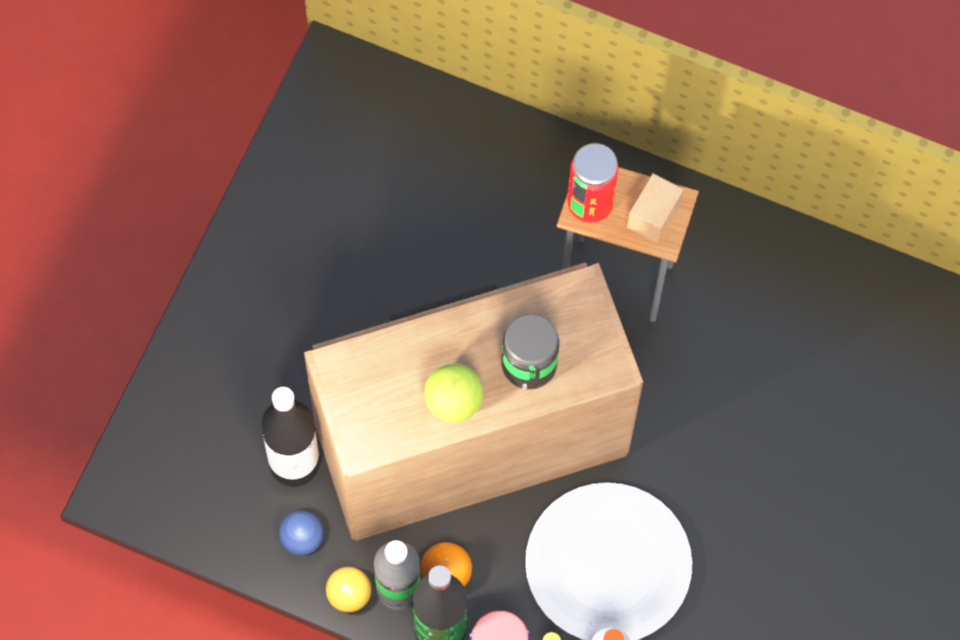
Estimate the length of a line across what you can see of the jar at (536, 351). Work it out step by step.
Physical size ~ 7.7 cm
Edges: (502, 348), (558, 354)
Size in the image = sqrt((558 - 502)**2 + (354 - 348)**2) = 56 px
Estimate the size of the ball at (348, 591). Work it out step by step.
Physical size ~ 6.4 cm
Edges: (348, 567), (348, 611)
Size in the image = 611 - 567 = 44 px
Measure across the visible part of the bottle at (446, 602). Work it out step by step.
Physical size ~ 7.5 cm
Edges: (413, 602), (466, 602)
Size in the image = 466 - 413 = 53 px
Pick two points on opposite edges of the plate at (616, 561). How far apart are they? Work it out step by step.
Physical size ~ 24.6 cm
Edges: (526, 561), (691, 561)
Size in the image = 691 - 526 = 165 px
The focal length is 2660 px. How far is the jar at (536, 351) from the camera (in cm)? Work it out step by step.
Depth = focal length * physical size / size in the image = 2660 * 7.7 / 56 = 365.8 cm
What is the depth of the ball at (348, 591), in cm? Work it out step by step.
Depth = focal length * physical size / size in the image = 2660 * 6.4 / 44 = 386.9 cm
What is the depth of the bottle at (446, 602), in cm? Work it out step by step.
Depth = focal length * physical size / size in the image = 2660 * 7.5 / 53 = 376.4 cm
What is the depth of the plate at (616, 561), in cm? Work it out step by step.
Depth = focal length * physical size / size in the image = 2660 * 24.6 / 165 = 396.6 cm
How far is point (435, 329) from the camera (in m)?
3.77
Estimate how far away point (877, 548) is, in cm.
399.7
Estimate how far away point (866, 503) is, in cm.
402.2
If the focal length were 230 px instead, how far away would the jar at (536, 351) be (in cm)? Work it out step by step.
Depth = focal length * physical size / size in the image = 230 * 7.7 / 56 = 31.6 cm
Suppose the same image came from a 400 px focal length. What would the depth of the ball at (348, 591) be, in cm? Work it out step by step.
Depth = focal length * physical size / size in the image = 400 * 6.4 / 44 = 58.2 cm
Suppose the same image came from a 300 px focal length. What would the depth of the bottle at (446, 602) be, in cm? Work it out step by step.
Depth = focal length * physical size / size in the image = 300 * 7.5 / 53 = 42.5 cm
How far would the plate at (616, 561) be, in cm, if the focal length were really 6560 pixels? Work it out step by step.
Depth = focal length * physical size / size in the image = 6560 * 24.6 / 165 = 978.0 cm
